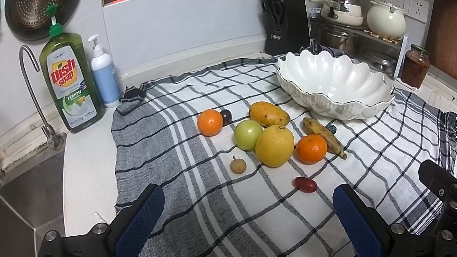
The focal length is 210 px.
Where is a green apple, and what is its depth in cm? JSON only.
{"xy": [248, 135], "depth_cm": 31.6}
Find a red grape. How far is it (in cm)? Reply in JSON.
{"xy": [305, 183], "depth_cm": 26.7}
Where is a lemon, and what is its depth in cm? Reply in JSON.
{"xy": [274, 145], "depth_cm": 27.7}
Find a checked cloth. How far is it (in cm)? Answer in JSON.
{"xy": [251, 234], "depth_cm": 22.4}
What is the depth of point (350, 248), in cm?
20.1
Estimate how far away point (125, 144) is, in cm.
33.2
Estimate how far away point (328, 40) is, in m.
0.703
